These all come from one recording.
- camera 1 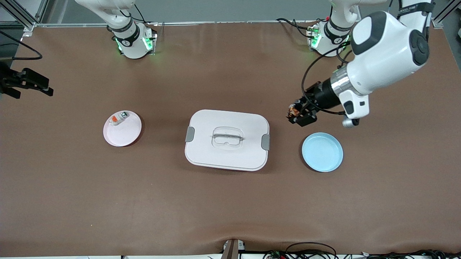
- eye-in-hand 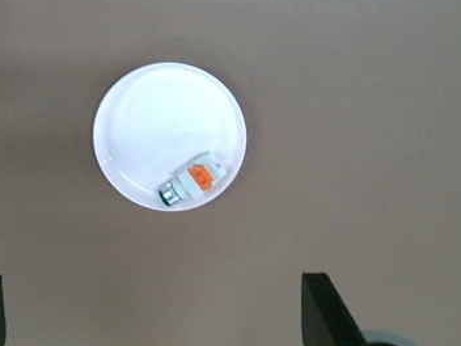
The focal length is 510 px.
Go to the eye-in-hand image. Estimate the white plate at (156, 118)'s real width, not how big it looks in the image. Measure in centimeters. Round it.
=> My estimate is 19 cm.
